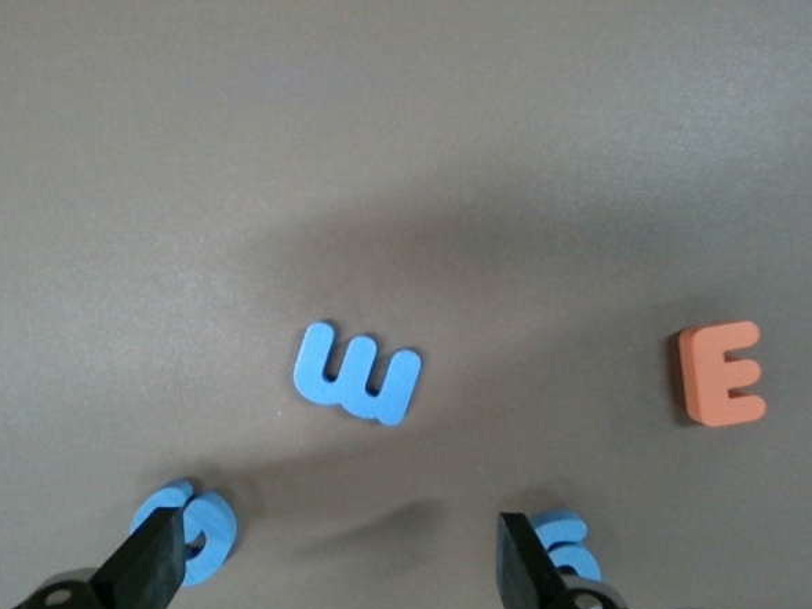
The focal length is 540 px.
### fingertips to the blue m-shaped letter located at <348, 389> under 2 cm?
No

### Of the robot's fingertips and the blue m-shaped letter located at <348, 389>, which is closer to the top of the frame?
The blue m-shaped letter located at <348, 389>

